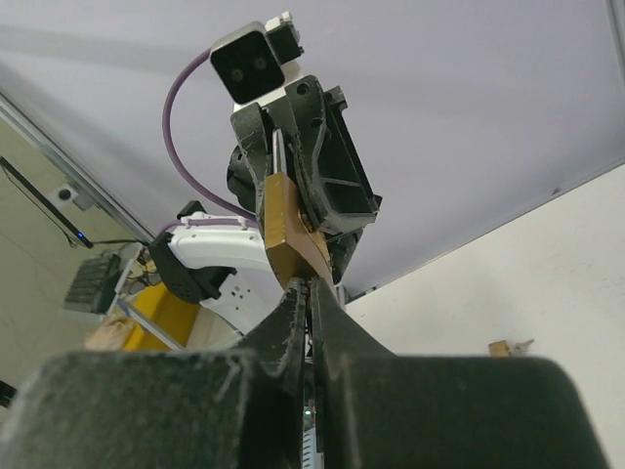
Query: So how far away from us is the surface at (418, 385) in this picture?
Result: 3.3 cm.
Query: So is the surface at (437, 141) further from the camera than 40 cm, would you say? Yes or no?
Result: Yes.
Query: Need to know the nearer one: the surface at (20, 370) or the surface at (369, 85).
Result: The surface at (369, 85).
Query: What depth would a depth sensor at the camera report for the surface at (181, 111)?
Result: 74.8 cm.
